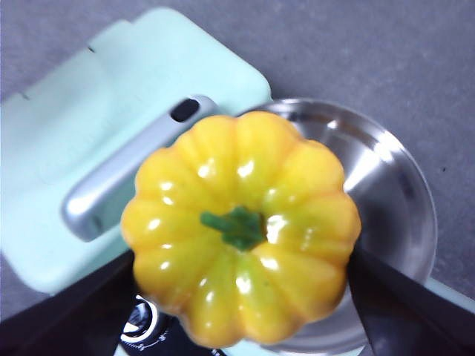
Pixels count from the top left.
Question: Is 1.4 cm more than the distance from the fingertips to the pumpkin at (240, 226)? (Y/N)
Answer: N

